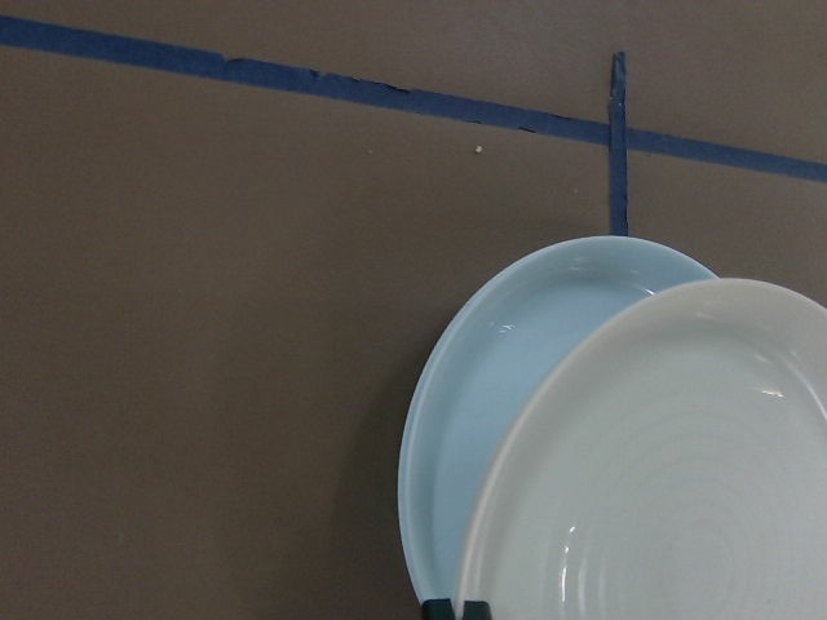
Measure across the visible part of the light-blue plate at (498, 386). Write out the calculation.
True size: about 13.7 cm
Edge pixels: (400, 527), (632, 238)
Size in pixels = sqrt((632 - 400)^2 + (527 - 238)^2) = 371 px
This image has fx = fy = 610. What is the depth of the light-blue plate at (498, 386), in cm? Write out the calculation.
Distance from the camera = focal length * true size / size in pixels = 610 * 13.7 / 371 = 22.5 cm
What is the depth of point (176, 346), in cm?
19.8
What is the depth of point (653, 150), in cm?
26.9
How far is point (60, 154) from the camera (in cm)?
19.1
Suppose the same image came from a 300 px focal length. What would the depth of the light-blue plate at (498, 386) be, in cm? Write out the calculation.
Distance from the camera = focal length * true size / size in pixels = 300 * 13.7 / 371 = 11.1 cm
